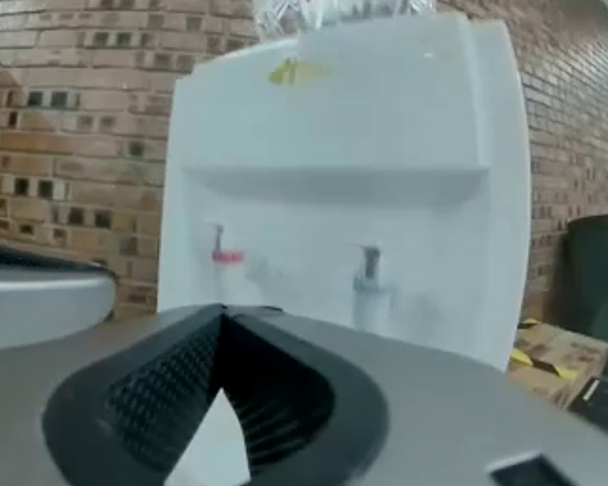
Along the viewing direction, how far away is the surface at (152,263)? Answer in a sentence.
The depth at the surface at (152,263) is 25.7 inches.
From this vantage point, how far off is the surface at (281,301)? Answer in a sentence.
The camera sees the surface at (281,301) at a depth of 10.5 inches.
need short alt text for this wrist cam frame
Gripper facing a water cooler by a brick wall
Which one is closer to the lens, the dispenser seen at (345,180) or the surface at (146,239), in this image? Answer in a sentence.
In the depth comparison of the dispenser seen at (345,180) and the surface at (146,239), the closer one is the dispenser seen at (345,180).
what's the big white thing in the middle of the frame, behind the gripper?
A water dispenser
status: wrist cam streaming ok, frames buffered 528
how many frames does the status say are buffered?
The status says 528 frames are buffered.
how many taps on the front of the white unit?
Two
